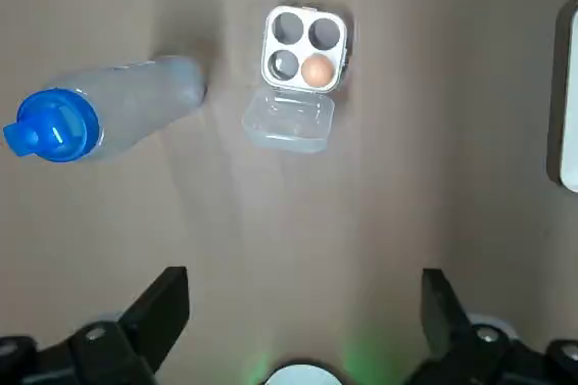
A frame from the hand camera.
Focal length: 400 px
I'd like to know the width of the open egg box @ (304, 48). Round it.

4 inches.

